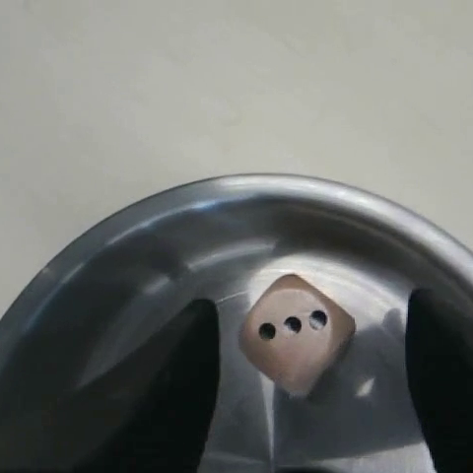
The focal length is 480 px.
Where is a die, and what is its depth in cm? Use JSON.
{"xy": [297, 330], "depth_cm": 15.5}
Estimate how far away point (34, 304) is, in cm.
14.9
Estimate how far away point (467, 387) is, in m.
0.081
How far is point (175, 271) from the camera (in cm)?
17.7
